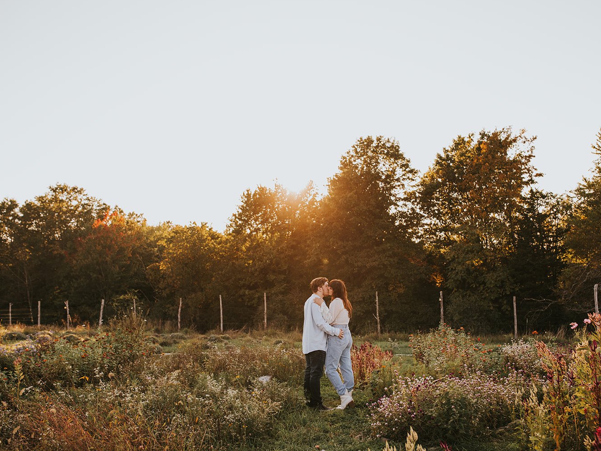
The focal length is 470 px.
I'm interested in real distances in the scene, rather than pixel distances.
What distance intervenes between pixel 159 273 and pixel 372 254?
1566 centimetres

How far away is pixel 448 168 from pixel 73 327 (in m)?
19.6

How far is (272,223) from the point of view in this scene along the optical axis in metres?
30.2

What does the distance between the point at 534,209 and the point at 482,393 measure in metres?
18.7

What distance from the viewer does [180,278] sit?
2862 centimetres

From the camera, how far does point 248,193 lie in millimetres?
31761

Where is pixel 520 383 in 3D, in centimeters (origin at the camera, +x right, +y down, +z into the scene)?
(270, 194, 565)

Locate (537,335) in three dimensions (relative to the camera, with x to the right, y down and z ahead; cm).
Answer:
(631, 293, 1227)

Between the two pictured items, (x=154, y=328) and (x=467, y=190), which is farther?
(x=467, y=190)

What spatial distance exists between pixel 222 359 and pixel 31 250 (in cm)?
3341

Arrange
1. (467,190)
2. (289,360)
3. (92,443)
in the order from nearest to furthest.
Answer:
(92,443)
(289,360)
(467,190)

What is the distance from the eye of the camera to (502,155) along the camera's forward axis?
70.4 ft

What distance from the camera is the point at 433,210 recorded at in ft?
79.2

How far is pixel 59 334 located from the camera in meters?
14.4

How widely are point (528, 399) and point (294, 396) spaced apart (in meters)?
2.97

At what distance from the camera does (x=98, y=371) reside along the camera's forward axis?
7.15 m

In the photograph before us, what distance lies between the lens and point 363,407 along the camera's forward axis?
601cm

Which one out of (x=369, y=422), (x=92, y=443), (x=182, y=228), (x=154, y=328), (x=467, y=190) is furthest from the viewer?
(x=182, y=228)

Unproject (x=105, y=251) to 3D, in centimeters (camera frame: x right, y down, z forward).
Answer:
(-1314, 178, 3198)

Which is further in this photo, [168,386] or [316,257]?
[316,257]

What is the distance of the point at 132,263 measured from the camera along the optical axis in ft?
108

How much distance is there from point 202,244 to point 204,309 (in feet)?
13.8
